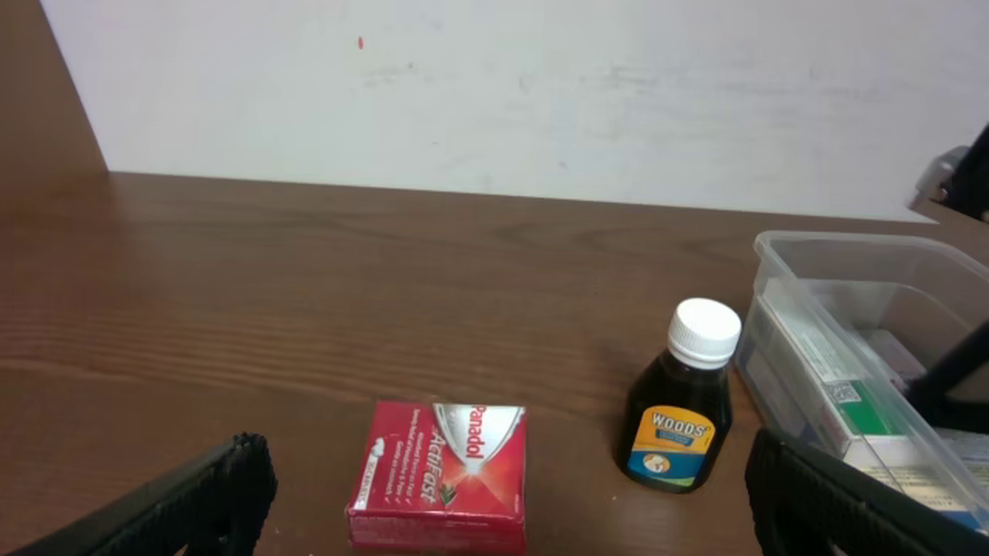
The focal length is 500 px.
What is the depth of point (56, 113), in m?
0.582
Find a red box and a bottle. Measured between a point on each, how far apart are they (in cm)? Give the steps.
Red box: at (438, 501), depth ≈ 23.8 cm
Bottle: at (677, 411), depth ≈ 24.7 cm
Gap across the image ≈ 12.4 cm
Depth gap = 24.7 - 23.8 = 0.9 cm
Distance = sqrt(gap across the image^2 + depth gap^2) = sqrt(12.4^2 + 0.9^2) = 12.4 cm
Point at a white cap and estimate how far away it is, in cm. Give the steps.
Location: (705, 326)
Edge pixels: (692, 367), (714, 301)
Size in pixels = sqrt((714 - 692)^2 + (367 - 301)^2) = 70 px
Physical size ≈ 3.4 cm
Distance from the camera = focal length * physical size / size in pixels = 500 * 3.4 / 70 = 24.3 cm
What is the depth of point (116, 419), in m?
0.311
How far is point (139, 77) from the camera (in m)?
0.585
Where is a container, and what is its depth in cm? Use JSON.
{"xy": [870, 301], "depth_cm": 35.4}
